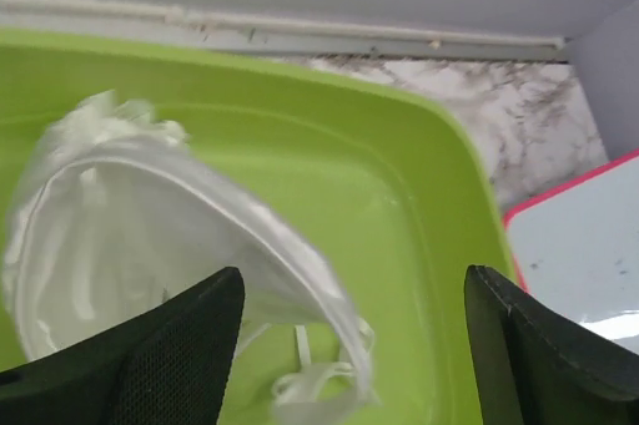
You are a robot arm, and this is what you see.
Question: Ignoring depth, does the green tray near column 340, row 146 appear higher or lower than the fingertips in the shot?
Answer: higher

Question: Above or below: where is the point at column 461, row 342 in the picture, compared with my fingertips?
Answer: below

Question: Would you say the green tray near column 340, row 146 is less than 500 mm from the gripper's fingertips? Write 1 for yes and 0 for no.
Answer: 1

